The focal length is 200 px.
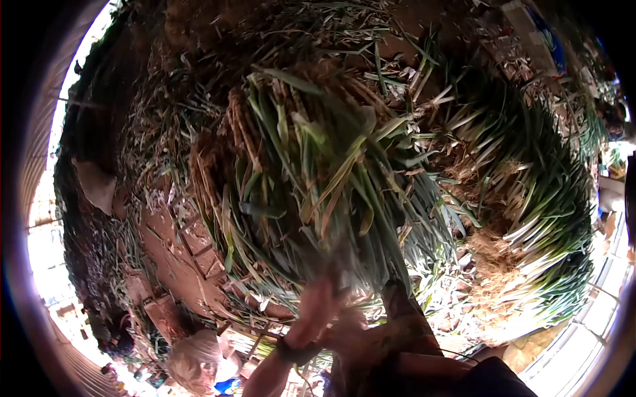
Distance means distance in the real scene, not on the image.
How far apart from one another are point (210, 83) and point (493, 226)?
203.5cm

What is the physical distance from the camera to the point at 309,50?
3.518 ft

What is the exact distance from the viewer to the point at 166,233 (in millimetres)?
1332

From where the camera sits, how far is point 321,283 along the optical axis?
0.40 metres

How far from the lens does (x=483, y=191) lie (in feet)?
2.96

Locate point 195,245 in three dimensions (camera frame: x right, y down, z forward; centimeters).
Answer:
(-109.7, 35.2, 133.6)

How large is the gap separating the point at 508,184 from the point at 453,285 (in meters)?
0.76

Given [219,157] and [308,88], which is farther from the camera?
[219,157]

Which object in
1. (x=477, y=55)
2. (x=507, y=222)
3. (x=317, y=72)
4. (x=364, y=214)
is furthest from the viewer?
(x=477, y=55)

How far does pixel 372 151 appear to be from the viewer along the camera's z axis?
0.66 metres

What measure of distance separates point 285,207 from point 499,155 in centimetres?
115.7

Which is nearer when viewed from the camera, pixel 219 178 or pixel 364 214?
pixel 364 214

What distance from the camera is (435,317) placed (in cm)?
115.8

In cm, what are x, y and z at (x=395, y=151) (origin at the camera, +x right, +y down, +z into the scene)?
(23.2, -18.4, 70.6)

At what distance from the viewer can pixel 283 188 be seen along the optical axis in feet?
2.41

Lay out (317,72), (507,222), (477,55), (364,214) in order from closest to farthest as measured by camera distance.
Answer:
(364,214)
(317,72)
(507,222)
(477,55)

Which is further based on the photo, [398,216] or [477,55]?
[477,55]

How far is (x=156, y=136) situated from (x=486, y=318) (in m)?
2.98

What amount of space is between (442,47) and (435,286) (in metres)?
1.69

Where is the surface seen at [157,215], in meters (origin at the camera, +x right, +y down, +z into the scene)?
(-1.601, 0.128, 1.345)

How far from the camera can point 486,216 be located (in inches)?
34.74

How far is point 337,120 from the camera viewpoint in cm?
66.7

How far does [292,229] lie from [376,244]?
0.30 meters
